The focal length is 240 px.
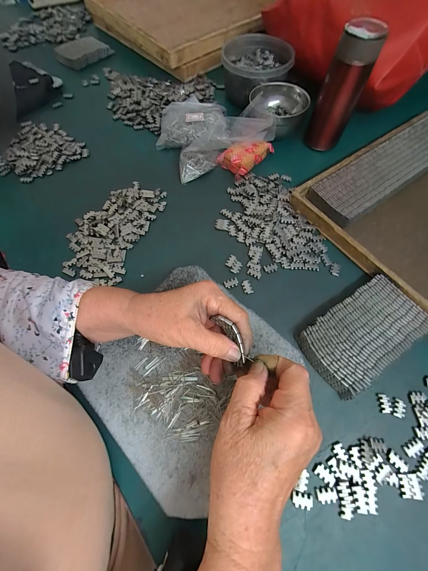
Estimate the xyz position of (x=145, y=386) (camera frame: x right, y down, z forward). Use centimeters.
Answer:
(-7.8, 11.5, 26.8)

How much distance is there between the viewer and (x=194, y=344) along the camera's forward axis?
21.3 centimetres

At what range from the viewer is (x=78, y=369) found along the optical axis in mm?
234

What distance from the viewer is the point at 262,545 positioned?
0.468 feet

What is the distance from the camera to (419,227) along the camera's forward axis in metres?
0.370

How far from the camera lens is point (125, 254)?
358 millimetres

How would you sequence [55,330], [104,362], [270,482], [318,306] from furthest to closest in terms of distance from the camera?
[318,306], [104,362], [55,330], [270,482]

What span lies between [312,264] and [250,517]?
0.292 m

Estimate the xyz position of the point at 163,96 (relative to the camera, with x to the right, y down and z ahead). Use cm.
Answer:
(-10.8, -40.7, 50.8)

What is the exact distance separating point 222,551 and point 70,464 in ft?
0.441

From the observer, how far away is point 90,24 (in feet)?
2.368

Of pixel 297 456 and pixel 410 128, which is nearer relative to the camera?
pixel 297 456

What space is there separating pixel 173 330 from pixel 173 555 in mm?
178

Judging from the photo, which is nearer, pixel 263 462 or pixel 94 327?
pixel 263 462

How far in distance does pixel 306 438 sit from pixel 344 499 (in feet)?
0.473

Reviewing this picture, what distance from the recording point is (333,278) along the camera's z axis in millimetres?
340

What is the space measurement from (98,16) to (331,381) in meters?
1.060

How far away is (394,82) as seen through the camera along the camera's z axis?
0.407 meters

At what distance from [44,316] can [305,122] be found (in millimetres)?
511

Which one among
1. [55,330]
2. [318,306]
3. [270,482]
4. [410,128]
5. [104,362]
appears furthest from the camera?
[410,128]

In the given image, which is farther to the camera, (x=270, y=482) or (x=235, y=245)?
(x=235, y=245)

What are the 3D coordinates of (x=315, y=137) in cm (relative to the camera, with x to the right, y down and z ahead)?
(19.6, -28.5, 45.4)

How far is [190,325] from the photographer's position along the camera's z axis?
213mm
